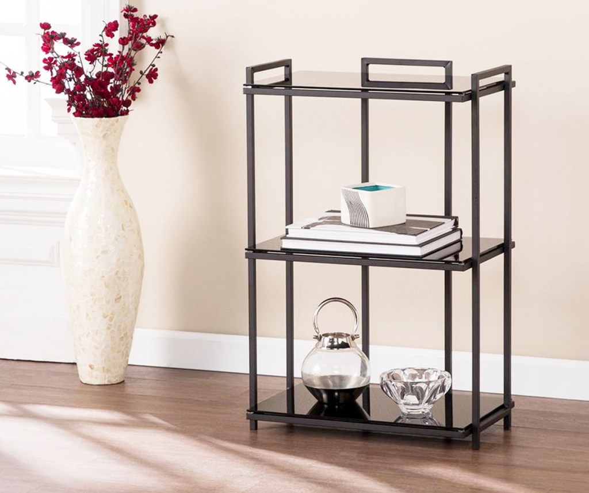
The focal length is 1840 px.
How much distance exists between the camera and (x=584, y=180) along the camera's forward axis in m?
5.25

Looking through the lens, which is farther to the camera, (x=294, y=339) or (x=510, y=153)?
(x=294, y=339)

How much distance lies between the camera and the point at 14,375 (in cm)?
588

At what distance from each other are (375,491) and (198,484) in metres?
0.42

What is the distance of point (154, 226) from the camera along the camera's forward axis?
5975 mm

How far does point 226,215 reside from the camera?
585cm

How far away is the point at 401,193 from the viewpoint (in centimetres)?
477

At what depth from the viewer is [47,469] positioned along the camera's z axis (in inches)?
178

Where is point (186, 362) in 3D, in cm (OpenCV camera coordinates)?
(-35, 38, 599)

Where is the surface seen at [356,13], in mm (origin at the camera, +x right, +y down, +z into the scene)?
(186, -696, 5486)

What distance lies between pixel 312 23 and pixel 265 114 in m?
0.33

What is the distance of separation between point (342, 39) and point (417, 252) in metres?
1.14

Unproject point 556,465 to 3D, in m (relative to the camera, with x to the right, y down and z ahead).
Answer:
(0.64, 0.54, 4.51)

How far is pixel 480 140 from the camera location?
535cm

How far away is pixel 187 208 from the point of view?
19.4 feet

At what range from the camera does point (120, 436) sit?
4918 mm

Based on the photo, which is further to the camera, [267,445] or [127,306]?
[127,306]

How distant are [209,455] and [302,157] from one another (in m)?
1.31

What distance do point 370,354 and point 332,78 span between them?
1.08 meters

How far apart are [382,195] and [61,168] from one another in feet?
5.97
